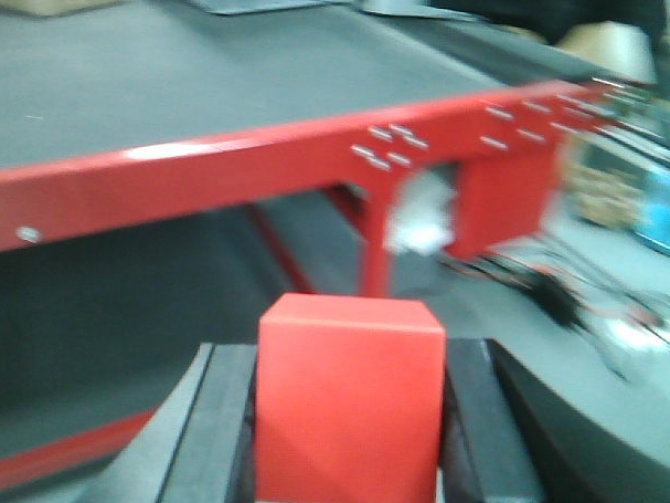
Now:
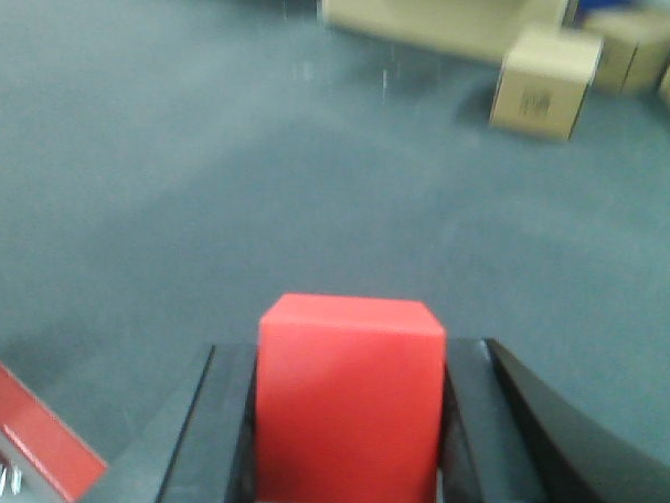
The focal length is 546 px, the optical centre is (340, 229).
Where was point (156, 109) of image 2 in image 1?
[71, 107]
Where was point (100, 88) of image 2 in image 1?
[14, 96]
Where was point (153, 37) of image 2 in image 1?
[53, 56]
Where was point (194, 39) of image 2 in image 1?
[92, 55]
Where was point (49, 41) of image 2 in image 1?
out of view
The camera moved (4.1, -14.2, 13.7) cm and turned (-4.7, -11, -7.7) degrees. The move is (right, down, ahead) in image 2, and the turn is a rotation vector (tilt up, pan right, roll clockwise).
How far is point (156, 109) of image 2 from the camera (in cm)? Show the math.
Match in image 1: (71, 107)
Lens distortion: small
Corrected for the turn = (71, 107) rotated by (4.7, 11, 7.7) degrees = (207, 42)
Parallax in y = 42 - 109 = -67 px
Pixels from centre = 42 - 229 = -187 px
Depth = (focal length × move down - pixels from centre × move ahead) / parallax = (546 × (-14.2) - (-187) × 13.7) / (-67) = (-7753.2 - (-2561.9)) / (-67) = -5191.3 / (-67) = 77.5 cm
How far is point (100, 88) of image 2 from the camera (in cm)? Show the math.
Match in image 1: (14, 96)
Lens distortion: small
Corrected for the turn = (14, 96) rotated by (4.7, 11, 7.7) degrees = (158, 28)
Parallax in y = 28 - 88 = -60 px
Pixels from centre = 28 - 229 = -201 px
Depth = (focal length × move down - pixels from centre × move ahead) / parallax = (546 × (-14.2) - (-201) × 13.7) / (-60) = (-7753.2 - (-2753.7)) / (-60) = -4999.5 / (-60) = 83.3 cm
